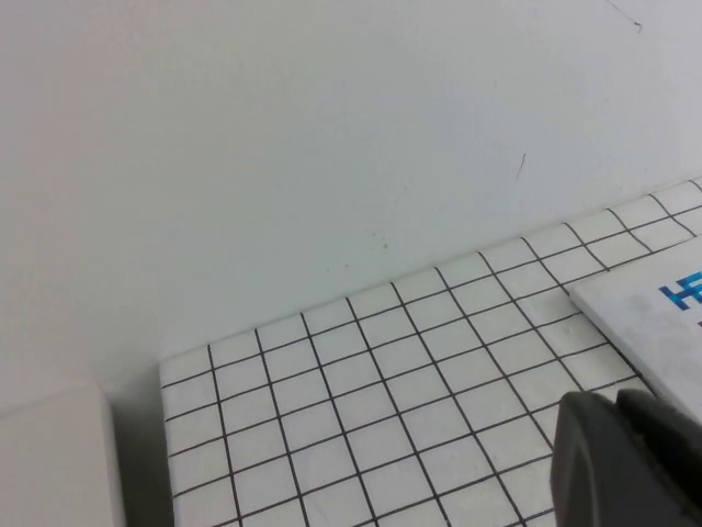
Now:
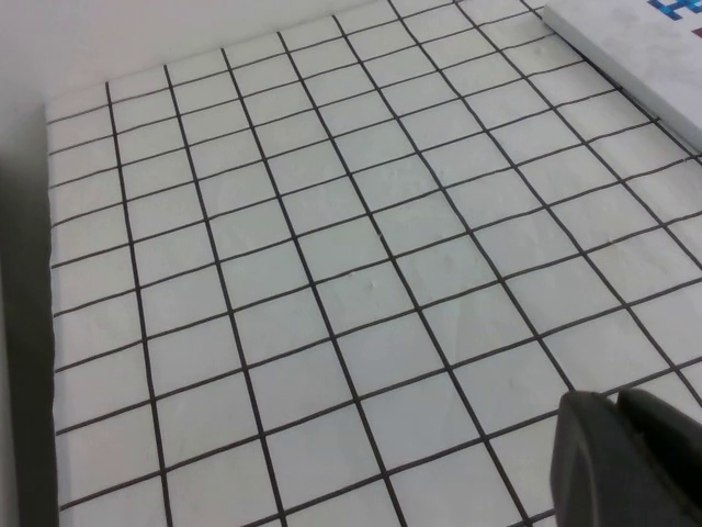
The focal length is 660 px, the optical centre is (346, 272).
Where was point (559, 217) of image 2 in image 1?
hidden
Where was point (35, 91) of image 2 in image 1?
[150, 354]
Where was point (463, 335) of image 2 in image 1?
out of view
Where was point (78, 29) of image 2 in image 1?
[190, 310]
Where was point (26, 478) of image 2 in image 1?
out of view
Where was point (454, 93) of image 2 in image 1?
[497, 371]
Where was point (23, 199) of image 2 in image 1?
[129, 433]
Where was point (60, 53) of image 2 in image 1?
[174, 327]
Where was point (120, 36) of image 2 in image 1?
[222, 312]
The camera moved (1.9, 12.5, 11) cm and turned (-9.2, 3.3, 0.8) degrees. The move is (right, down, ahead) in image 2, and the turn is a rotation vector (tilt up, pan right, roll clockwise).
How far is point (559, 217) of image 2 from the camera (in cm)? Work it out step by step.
In image 1: hidden, so can't triangulate
Estimated depth ≈ 41.2 cm
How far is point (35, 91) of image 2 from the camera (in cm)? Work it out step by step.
In image 1: (150, 354)
Lens distortion: small
With the camera's turn undone = (150, 354) rotated by (9.2, -3.3, -0.8) degrees = (110, 251)
Shift in y = 251 − 91 = 160 px
Pixels from centre = 251 − 272 = -21 px
Depth = (focal length × move down − pixels from centre × move ahead) ÷ shift = (660 × 12.5 − (-21) × 11) ÷ 160 = (8250 − (-231)) ÷ 160 = 8481 ÷ 160 = 53.0 cm
